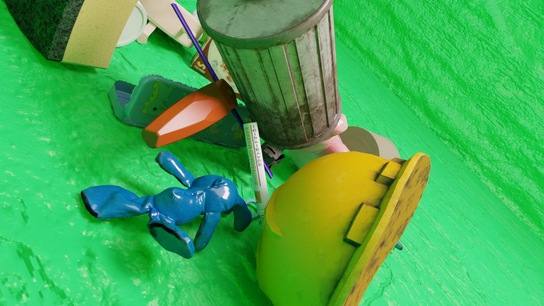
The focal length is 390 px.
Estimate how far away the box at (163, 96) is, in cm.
51.6
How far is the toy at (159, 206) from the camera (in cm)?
37.5
